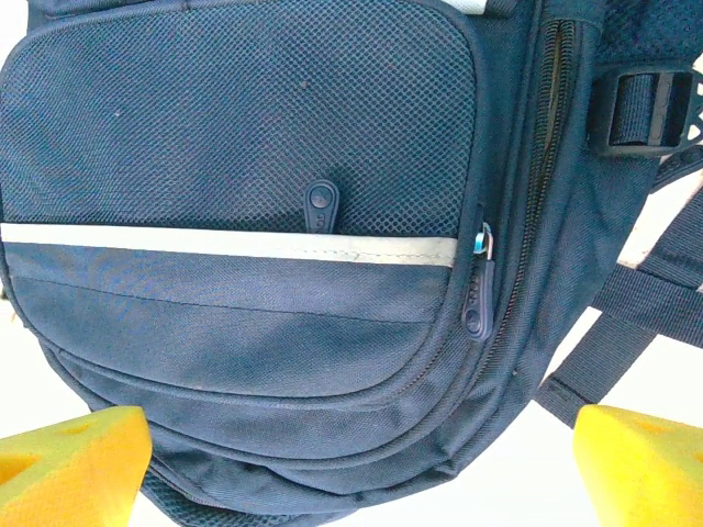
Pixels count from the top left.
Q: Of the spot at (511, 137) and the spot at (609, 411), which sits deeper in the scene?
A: spot at (511, 137)
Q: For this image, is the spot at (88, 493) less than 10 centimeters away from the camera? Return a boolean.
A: True
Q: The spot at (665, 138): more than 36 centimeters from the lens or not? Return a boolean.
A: False
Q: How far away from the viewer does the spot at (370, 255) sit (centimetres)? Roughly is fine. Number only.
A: 15
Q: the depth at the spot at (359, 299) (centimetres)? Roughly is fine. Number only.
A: 15
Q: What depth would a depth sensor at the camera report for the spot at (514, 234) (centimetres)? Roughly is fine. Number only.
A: 16
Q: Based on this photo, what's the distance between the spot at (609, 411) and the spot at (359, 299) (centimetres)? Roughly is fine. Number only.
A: 8
